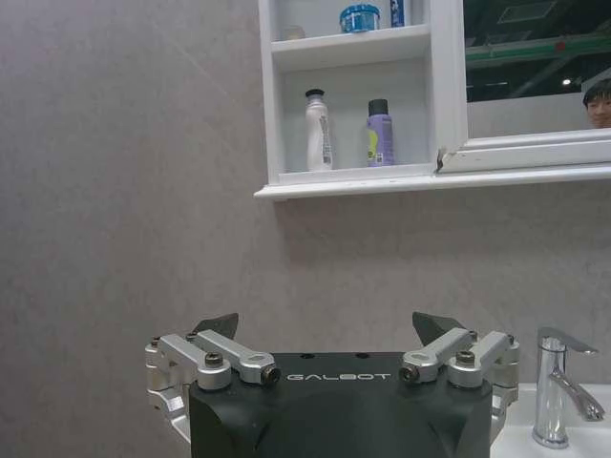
> Check whether pixel [104, 114] lies at a greater depth than pixel [500, 172]. Reply YES or NO.
YES.
> How much is the distance from pixel [188, 197] to pixel [439, 49]? Measure in m.
0.402 metres.
> Find which of pixel [106, 288] and pixel [387, 173] lies farther from the camera.
Pixel [106, 288].
